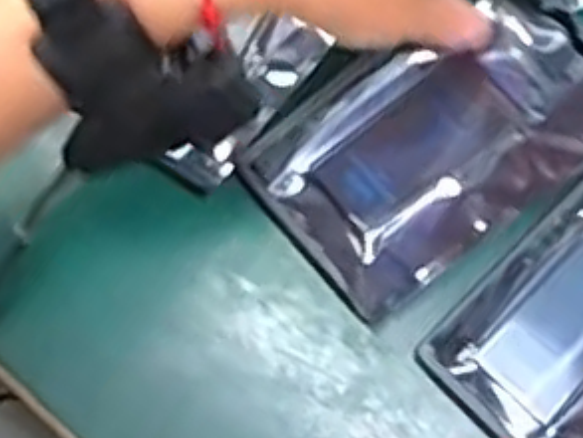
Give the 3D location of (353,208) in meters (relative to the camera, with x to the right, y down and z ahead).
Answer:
(0.026, -0.005, 0.504)

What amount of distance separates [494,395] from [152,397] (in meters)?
0.143

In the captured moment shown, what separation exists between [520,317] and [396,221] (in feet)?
0.216

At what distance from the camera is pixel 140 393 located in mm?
503

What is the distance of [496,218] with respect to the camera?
19.33 inches

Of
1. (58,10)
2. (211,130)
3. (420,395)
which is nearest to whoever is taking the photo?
(58,10)

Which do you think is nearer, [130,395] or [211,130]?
[211,130]

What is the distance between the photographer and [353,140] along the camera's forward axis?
0.510m

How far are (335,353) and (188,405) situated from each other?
0.066 m

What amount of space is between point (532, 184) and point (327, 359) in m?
0.114

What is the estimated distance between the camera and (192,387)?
19.68 inches

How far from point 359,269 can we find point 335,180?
4.1cm

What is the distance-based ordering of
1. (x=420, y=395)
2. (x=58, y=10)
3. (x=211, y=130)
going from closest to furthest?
(x=58, y=10), (x=211, y=130), (x=420, y=395)

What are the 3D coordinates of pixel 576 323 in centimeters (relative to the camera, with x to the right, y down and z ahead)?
(11.8, 4.4, 48.3)

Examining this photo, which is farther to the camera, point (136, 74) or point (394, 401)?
point (394, 401)

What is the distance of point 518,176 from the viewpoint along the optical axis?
0.494m

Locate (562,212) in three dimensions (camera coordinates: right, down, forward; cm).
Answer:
(11.5, -0.3, 49.2)

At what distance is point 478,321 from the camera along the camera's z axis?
1.597ft

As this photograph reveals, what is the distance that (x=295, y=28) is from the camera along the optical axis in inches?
20.56

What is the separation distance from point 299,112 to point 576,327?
14.9 cm

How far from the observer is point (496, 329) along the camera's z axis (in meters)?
0.486

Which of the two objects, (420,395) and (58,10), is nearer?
(58,10)

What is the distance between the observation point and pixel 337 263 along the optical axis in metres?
0.500
